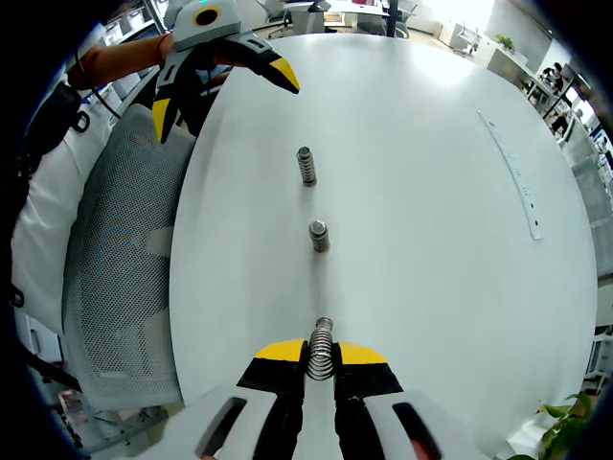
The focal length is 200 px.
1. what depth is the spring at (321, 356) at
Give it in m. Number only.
0.09
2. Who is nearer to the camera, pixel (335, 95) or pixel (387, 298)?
pixel (387, 298)
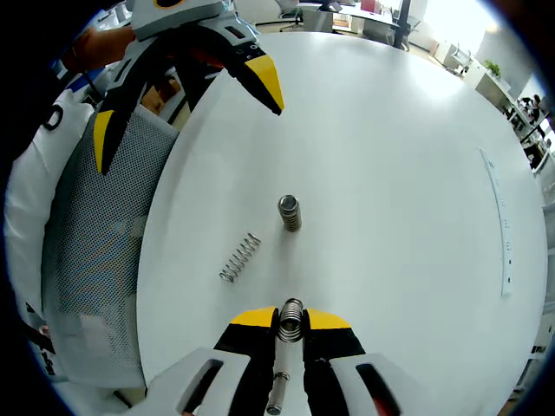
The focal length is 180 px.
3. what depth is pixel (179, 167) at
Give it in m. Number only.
0.22
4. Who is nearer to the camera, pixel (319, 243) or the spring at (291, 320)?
spring at (291, 320)
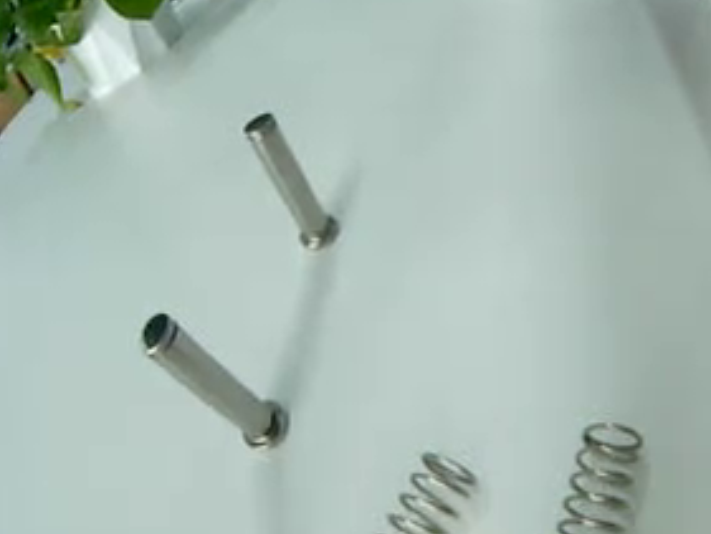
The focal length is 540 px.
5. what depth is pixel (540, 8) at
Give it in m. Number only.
0.31
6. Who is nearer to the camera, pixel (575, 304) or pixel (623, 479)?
pixel (623, 479)
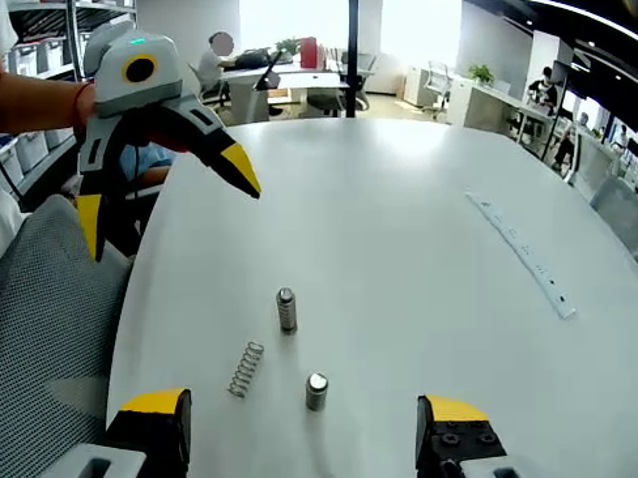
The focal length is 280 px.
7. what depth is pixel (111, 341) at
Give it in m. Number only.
0.25
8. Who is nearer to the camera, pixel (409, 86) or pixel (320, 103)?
pixel (320, 103)
